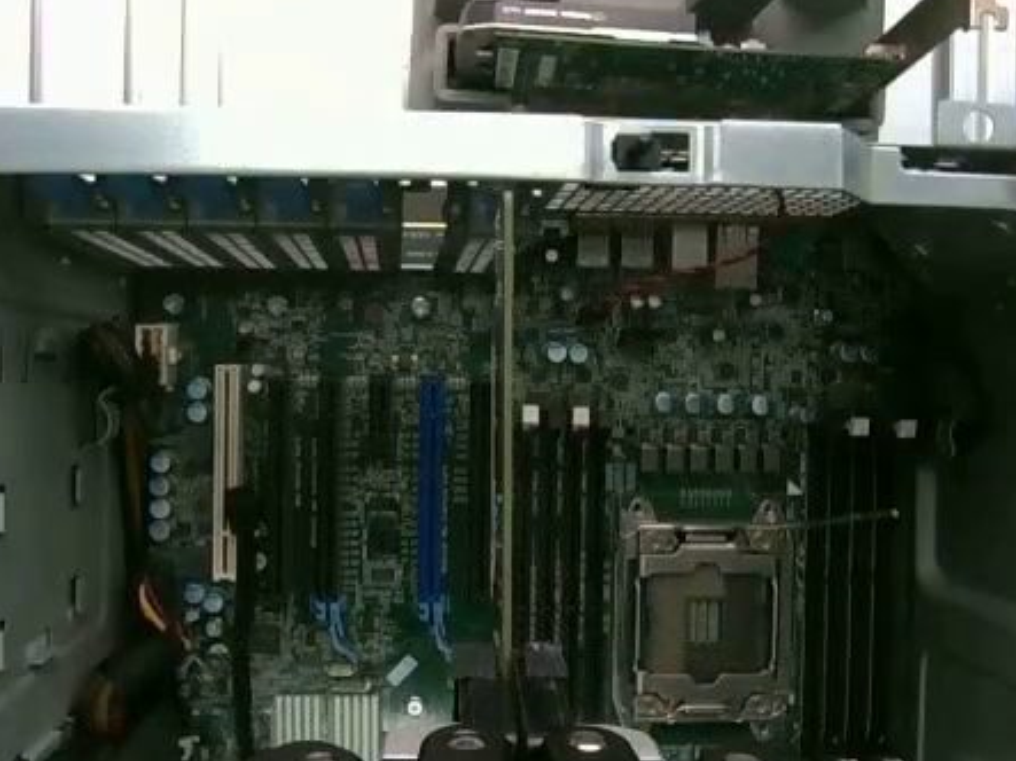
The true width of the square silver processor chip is seven centimetres.
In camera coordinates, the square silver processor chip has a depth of thirty-eight centimetres.
